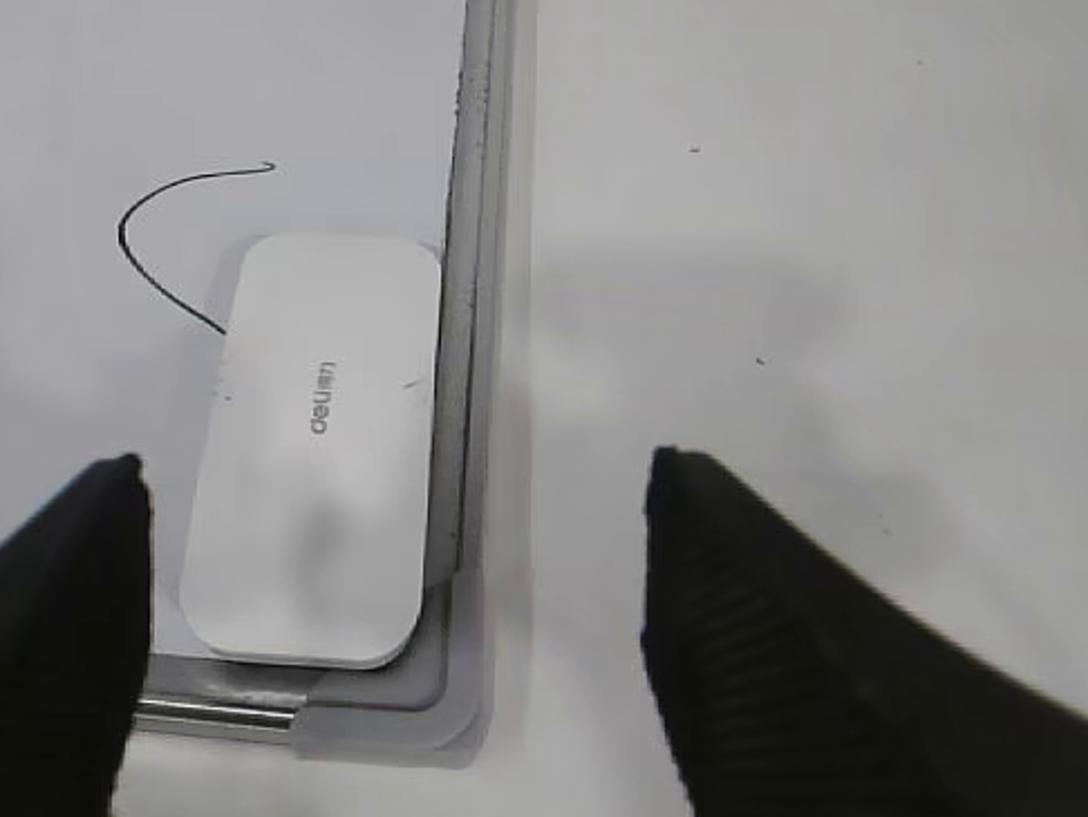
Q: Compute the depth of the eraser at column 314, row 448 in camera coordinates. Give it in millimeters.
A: 294mm or so.
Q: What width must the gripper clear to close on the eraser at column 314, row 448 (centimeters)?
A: I'd say 6.1cm.
